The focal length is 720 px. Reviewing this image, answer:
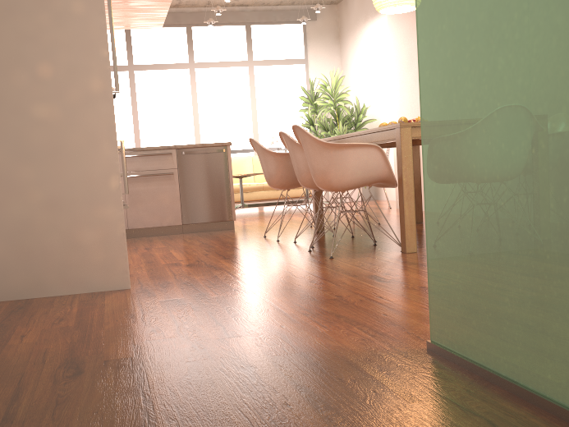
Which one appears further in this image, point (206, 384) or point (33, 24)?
point (33, 24)

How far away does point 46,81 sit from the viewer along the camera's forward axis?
145 inches

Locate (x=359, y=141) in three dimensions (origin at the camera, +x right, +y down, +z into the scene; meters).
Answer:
(0.54, -0.52, 5.30)

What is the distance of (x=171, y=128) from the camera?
1237 centimetres

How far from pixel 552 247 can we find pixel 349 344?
911 mm

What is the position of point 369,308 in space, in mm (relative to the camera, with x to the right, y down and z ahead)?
(341, 380, 2891)

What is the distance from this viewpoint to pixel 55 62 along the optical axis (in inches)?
146

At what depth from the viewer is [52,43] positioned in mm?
3697

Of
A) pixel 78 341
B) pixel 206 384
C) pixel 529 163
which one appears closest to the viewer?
pixel 529 163

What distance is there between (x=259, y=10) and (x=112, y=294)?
9802mm

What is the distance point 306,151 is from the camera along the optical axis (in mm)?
4751

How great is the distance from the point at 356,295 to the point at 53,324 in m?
1.31

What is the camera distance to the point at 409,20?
8411 mm

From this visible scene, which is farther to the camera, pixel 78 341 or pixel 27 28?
pixel 27 28

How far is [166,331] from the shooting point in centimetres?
270

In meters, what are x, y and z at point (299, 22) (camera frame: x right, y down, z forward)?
(0.25, -3.31, 12.82)

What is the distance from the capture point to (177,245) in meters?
6.18

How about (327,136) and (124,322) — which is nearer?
(124,322)

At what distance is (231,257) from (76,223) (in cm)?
145

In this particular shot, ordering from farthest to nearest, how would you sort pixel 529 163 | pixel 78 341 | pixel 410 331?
pixel 78 341
pixel 410 331
pixel 529 163

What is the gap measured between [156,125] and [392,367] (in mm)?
10750

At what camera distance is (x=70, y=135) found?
3733mm

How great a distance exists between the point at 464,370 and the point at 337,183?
9.05 ft
